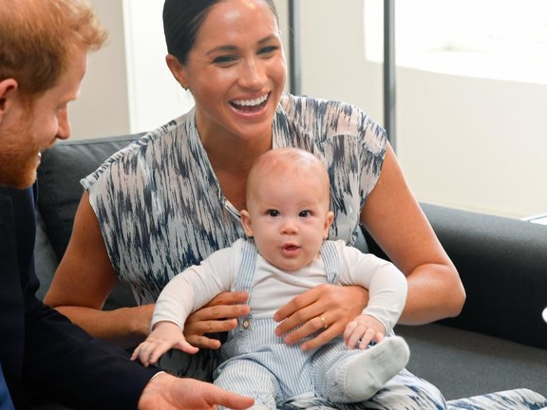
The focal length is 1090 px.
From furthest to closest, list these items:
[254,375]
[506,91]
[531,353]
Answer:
[506,91], [531,353], [254,375]

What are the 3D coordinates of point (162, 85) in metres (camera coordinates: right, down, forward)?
(-0.58, -0.63, 5.69)

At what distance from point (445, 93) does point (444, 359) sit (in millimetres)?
2946

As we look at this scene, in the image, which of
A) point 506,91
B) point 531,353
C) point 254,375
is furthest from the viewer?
point 506,91

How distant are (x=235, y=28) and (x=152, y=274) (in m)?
0.57

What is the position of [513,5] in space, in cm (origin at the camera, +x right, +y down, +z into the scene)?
(125, -105, 571)

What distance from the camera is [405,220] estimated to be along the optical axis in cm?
237

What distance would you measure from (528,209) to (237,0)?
3.80 m

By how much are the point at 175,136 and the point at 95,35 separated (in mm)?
570

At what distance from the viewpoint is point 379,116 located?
5.85m

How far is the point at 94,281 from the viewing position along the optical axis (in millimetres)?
2405

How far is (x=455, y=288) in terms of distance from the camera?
7.72 ft

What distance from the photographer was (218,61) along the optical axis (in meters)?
2.22

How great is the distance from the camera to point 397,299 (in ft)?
6.88

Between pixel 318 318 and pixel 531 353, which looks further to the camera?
pixel 531 353

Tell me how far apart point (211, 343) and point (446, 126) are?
3868 mm

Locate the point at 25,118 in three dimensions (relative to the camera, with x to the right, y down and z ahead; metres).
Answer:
(-0.40, -0.14, 1.76)

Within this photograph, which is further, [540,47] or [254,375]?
[540,47]

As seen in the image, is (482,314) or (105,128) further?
(105,128)

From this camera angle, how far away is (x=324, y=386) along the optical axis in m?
2.01

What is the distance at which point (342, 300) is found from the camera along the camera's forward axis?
2111 millimetres

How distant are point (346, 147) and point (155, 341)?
0.61 m

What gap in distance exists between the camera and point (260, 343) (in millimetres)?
2131
